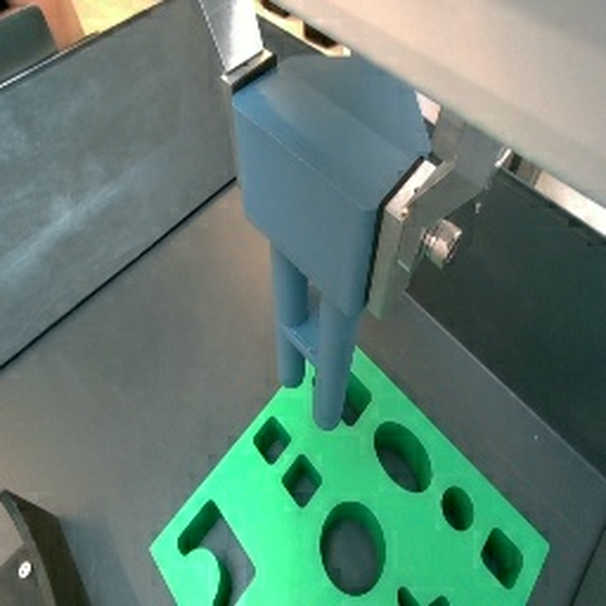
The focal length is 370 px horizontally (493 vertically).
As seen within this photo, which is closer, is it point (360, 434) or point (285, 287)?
point (285, 287)

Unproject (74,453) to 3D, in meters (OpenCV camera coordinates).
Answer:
(-0.237, 0.121, 0.391)

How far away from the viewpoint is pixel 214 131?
551 millimetres

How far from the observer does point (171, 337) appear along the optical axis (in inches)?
17.72

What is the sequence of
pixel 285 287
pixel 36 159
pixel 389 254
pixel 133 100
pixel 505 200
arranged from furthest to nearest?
pixel 133 100
pixel 36 159
pixel 505 200
pixel 285 287
pixel 389 254

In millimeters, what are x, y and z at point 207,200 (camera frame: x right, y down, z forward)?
(-134, -116, 557)

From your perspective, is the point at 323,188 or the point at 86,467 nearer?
the point at 323,188

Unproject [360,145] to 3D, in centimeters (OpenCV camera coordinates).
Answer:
(2.1, -3.8, 12.0)

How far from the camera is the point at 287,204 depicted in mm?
133

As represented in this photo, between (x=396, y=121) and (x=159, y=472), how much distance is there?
355 mm

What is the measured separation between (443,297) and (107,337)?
1.323 ft

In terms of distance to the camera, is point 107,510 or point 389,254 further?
point 107,510

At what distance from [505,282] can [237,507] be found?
11.38 inches

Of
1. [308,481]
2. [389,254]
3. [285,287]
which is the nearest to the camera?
[389,254]

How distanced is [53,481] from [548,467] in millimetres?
501

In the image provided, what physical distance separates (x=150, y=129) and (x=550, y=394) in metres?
0.527

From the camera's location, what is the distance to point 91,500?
36.8cm

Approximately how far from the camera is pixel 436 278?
1.358 feet

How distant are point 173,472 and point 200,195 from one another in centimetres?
30.7

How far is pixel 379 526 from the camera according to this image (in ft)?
0.993

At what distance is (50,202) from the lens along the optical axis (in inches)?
17.80

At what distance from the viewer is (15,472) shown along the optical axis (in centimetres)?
38.4

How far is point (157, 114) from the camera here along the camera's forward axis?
494 mm
